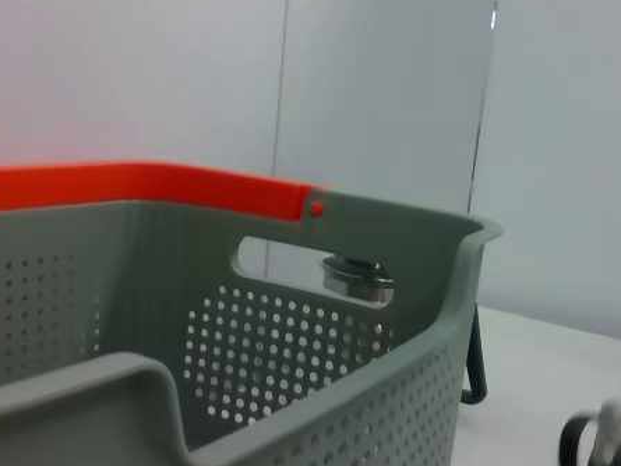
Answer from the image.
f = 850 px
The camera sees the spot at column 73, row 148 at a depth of 52.0 cm.
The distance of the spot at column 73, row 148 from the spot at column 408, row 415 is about 27.7 cm.
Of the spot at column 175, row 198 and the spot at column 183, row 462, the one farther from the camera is the spot at column 175, row 198.
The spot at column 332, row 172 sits 76.5 cm from the camera.
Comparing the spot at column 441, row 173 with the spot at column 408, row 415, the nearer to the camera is the spot at column 408, row 415.
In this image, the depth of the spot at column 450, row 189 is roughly 97.6 cm.
